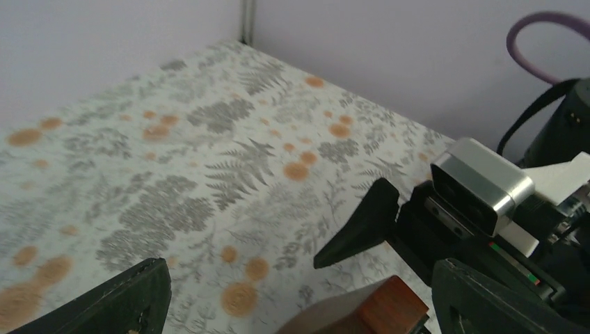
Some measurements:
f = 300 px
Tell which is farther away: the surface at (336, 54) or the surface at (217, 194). The surface at (336, 54) is more distant.
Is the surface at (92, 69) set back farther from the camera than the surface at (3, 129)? yes
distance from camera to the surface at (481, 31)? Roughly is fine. Estimated at 55 cm.
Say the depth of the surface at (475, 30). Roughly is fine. Depth: 55 cm.
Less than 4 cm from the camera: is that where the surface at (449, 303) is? no
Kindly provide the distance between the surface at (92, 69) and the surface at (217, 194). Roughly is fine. I get 33 cm.
